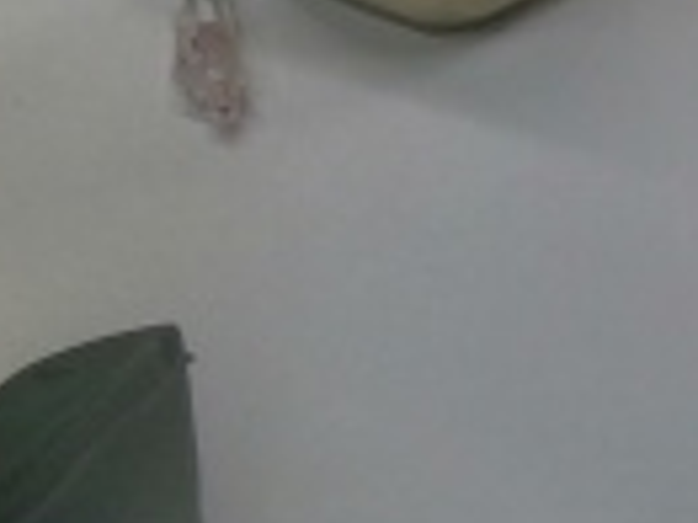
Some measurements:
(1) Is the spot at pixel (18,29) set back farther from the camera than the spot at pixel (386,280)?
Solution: yes
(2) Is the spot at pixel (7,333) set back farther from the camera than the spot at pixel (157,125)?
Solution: no
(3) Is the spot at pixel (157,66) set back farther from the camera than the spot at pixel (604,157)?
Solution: yes
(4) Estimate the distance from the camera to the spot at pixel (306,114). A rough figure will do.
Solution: 28 cm
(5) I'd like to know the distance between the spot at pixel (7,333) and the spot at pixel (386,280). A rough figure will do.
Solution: 7 cm
